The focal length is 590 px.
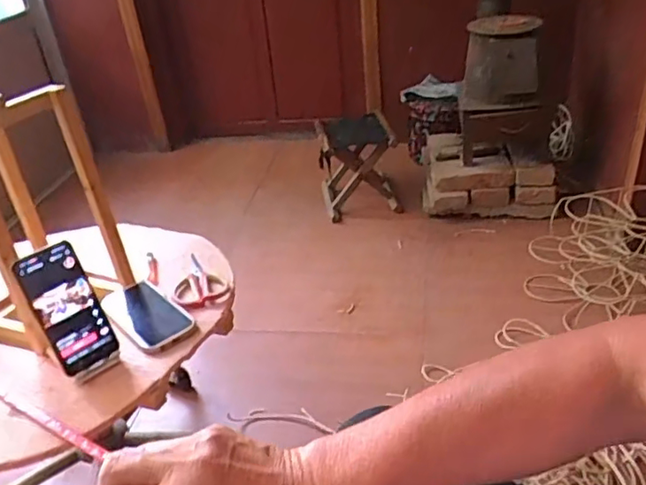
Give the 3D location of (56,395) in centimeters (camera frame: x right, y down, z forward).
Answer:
(-33.5, 19.1, 74.1)

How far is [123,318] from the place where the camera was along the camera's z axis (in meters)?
0.890

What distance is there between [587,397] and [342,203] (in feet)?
4.775

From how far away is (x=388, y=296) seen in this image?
4.880 feet

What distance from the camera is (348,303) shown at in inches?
58.30

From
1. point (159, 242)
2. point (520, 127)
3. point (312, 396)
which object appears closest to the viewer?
point (159, 242)

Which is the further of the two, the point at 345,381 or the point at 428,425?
the point at 345,381

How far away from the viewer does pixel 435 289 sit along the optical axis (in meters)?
1.475

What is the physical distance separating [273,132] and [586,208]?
146.7cm

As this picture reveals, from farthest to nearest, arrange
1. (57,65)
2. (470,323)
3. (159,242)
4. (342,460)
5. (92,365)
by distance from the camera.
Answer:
(57,65), (470,323), (159,242), (92,365), (342,460)

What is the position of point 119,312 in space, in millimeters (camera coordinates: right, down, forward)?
(-309, 107, 895)

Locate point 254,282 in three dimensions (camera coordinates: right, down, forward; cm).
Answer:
(-17.6, 10.4, 152.0)

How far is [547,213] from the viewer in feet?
5.599

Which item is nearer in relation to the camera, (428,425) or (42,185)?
(428,425)

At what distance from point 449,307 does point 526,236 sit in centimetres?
35.2

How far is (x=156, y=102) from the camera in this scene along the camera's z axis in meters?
2.204

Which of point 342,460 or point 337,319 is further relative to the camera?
point 337,319

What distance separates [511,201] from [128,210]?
3.929ft

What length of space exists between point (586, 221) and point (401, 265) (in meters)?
0.464

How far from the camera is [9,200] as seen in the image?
0.938m

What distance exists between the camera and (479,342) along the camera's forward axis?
1.330 m

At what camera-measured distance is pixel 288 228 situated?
1764 mm

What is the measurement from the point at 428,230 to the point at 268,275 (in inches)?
19.07
